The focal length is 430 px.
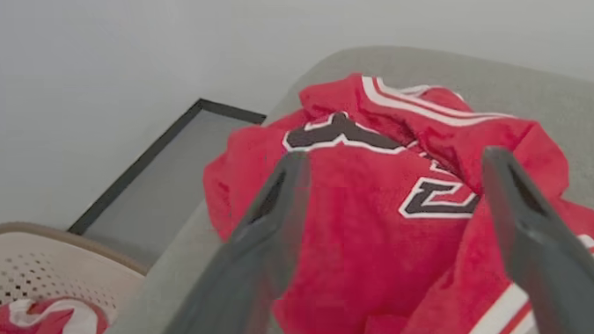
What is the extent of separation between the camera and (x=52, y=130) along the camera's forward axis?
0.661 meters

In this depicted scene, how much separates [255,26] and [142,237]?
0.373m

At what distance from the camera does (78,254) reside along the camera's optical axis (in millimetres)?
563

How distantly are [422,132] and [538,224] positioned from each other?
0.192 metres

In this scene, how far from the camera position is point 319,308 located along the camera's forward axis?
9.10 inches

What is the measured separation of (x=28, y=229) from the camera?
56.1 centimetres

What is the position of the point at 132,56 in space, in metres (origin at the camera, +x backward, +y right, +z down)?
(-0.723, -0.251, -0.173)

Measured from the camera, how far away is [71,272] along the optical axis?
1.910 ft

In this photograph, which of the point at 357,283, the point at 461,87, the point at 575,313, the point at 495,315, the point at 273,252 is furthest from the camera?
the point at 461,87

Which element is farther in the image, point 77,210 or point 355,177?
point 77,210

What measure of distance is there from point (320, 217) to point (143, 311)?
12.4 centimetres

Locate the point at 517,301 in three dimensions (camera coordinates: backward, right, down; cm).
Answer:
(-17.9, 9.3, 5.9)

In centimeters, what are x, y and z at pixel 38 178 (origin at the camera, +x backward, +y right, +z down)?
(-67.3, -34.0, 1.1)

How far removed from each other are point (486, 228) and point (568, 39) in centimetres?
41.1

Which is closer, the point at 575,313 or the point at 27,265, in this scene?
the point at 575,313

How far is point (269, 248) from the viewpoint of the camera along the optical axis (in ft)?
0.273

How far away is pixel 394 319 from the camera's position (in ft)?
0.681

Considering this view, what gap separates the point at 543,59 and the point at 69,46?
0.624 metres

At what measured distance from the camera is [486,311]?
185 mm

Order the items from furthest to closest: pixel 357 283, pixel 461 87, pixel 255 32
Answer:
pixel 255 32, pixel 461 87, pixel 357 283

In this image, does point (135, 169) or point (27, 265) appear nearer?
point (27, 265)

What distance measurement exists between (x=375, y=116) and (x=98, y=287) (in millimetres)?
427

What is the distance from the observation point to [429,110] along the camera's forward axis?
0.276 meters
